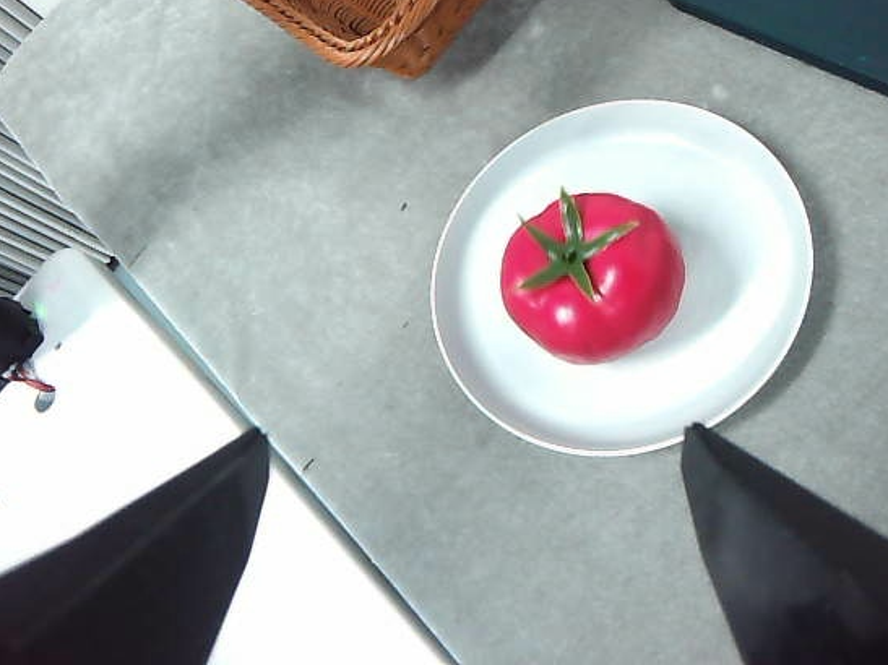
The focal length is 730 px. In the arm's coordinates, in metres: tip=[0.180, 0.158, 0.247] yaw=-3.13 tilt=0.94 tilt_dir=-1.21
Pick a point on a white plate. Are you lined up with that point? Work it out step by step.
White plate: pixel (731, 206)
Going straight down, the gripper lands at: (701, 581)
Error right in the picture ≈ 0.039 m
Error up in the picture ≈ 0.166 m
Picture right, in the arm's axes = (cos(yaw), sin(yaw)) = (cos(-3.13), sin(-3.13)) = (-1.000, -0.012)
Picture up, in the arm's axes = (-sin(yaw), cos(yaw)) = (0.012, -1.000)
Move = error right × picture right + error up × picture up = 0.039 × (-1.000, -0.012) + 0.166 × (0.012, -1.000) = (-0.037, -0.166) m
Target = tip + move = (0.180, 0.158) + (-0.037, -0.166) = (0.143, -0.008) m
Length of the move = √((-0.037)² + (-0.166)²) = 0.170 m
Lined up (within 0.02 m)? 0.170 ≥ 0.02, so no
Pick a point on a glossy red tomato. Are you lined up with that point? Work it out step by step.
Glossy red tomato: pixel (594, 274)
Going straight down, the gripper lands at: (701, 581)
Error right in the picture ≈ -0.017 m
Error up in the picture ≈ 0.112 m
Picture right, in the arm's axes = (cos(yaw), sin(yaw)) = (cos(-3.13), sin(-3.13)) = (-1.000, -0.012)
Picture up, in the arm's axes = (-sin(yaw), cos(yaw)) = (0.012, -1.000)
Move = error right × picture right + error up × picture up = -0.017 × (-1.000, -0.012) + 0.112 × (0.012, -1.000) = (0.018, -0.112) m
Target = tip + move = (0.180, 0.158) + (0.018, -0.112) = (0.198, 0.046) m
Length of the move = √(0.018² + (-0.112)²) = 0.113 m
Lined up (within 0.02 m)? 0.113 ≥ 0.02, so no
